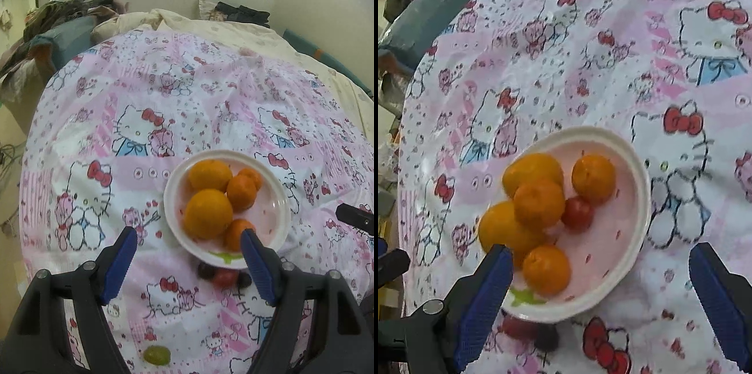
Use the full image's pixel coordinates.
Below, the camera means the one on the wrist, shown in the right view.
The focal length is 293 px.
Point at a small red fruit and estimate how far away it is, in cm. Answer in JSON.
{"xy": [577, 214], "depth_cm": 25.6}
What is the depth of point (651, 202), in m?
0.24
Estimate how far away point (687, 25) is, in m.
0.31
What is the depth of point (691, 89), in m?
0.27
